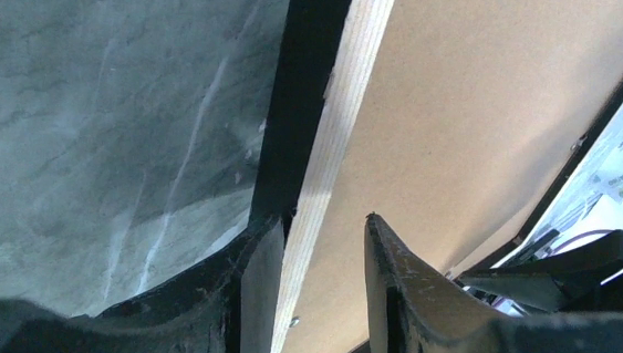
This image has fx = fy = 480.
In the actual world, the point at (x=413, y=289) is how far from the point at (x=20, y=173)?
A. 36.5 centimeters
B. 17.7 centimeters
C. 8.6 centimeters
C

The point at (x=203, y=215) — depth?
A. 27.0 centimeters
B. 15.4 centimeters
B

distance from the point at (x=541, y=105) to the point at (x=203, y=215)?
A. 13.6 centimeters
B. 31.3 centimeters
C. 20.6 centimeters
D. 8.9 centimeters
C

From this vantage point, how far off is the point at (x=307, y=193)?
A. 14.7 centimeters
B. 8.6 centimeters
A

